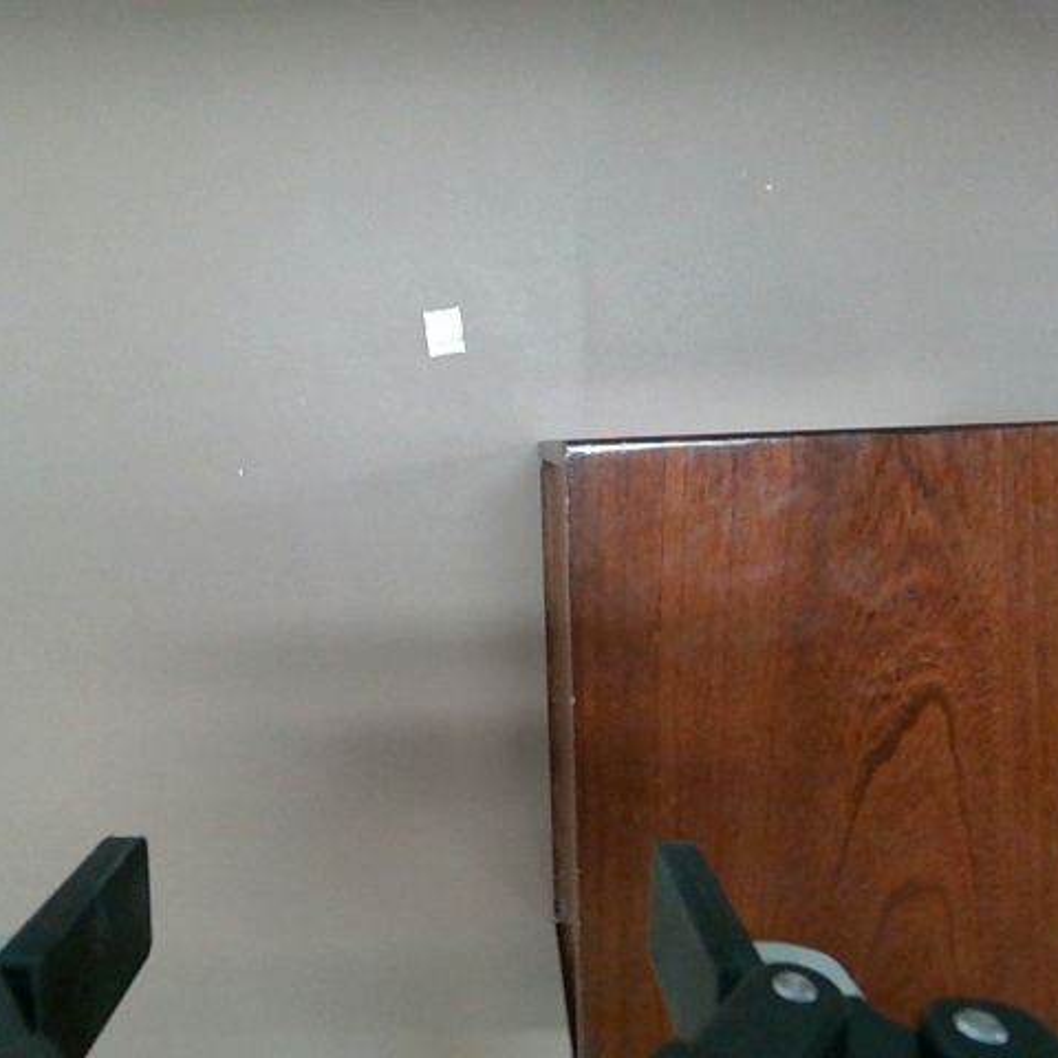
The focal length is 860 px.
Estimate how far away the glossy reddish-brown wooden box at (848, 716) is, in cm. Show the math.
Real span ~ 24.0 cm
Edge pixels: (848, 433), (848, 964)
Span in pixels = 964 - 433 = 531 px
Distance from the camera = focal length * real span / span in pixels = 860 * 24.0 / 531 = 38.9 cm
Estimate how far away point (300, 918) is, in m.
0.615
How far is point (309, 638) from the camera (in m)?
0.593
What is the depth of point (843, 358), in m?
0.561
